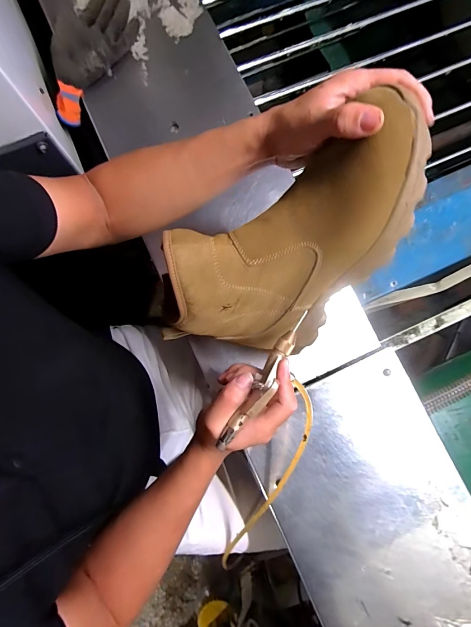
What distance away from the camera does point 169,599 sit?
1036mm

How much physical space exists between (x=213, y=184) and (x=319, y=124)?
0.126 metres

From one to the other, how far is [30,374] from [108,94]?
1.570 feet

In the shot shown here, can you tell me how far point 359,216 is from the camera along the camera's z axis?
26.4 cm

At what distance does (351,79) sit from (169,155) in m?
0.176

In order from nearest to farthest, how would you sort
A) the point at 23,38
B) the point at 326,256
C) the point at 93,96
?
1. the point at 326,256
2. the point at 93,96
3. the point at 23,38

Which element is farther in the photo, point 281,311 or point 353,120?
point 281,311

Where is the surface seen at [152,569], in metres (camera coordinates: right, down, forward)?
(-0.085, 0.265, 0.336)

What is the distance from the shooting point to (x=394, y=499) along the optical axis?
0.414 m

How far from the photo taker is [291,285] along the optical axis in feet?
1.016

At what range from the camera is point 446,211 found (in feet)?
1.601

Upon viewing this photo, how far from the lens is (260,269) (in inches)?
11.70

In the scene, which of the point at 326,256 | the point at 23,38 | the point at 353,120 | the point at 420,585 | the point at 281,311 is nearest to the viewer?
the point at 353,120

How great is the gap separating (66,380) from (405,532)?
43.8cm

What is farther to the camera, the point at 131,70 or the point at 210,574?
the point at 210,574

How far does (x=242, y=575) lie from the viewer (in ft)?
3.417

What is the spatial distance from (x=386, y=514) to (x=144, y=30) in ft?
2.623

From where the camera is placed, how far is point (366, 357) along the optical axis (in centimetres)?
44.1

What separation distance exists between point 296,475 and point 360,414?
0.378 ft

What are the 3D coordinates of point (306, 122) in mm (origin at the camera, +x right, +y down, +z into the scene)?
(57, -153, 260)

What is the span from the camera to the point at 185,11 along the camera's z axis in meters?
0.523

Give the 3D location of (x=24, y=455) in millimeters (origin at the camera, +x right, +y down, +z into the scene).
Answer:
(-149, 101, 231)

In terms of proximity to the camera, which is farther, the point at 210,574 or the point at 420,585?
the point at 210,574
